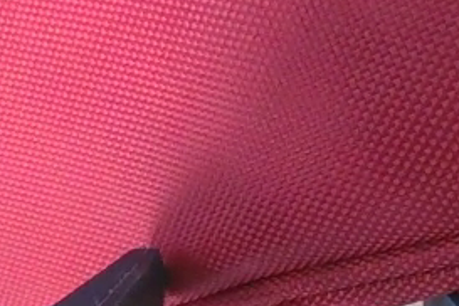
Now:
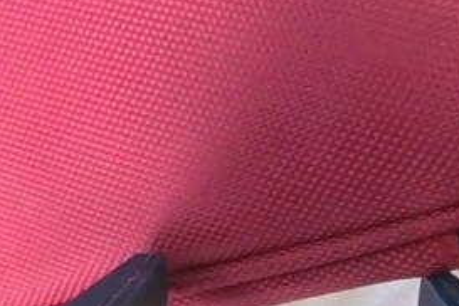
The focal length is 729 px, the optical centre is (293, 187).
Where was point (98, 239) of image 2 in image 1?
[143, 178]
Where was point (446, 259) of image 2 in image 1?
moved
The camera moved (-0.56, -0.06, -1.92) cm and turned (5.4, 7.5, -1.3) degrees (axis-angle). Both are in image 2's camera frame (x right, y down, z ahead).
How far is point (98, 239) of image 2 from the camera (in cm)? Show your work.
Match in image 1: (143, 178)
Lens distortion: small
Without the rotation = (143, 178) rotated by (-5.4, -7.5, 1.3) degrees = (39, 243)
Disparity in x = 39 - 98 = -59 px
Pixels from centre = 39 - 293 = -254 px
Depth = (focal length * move right - pixels from centre * move ahead) / disparity = (729 * (-0.56) - (-254) * (-1.92)) / (-59) = (-408.24 - 487.68) / (-59) = -895.92 / (-59) = 15.2 cm
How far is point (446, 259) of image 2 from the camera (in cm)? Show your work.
Match in image 1: it moved, so can't triangulate
Depth ≈ 13.0 cm
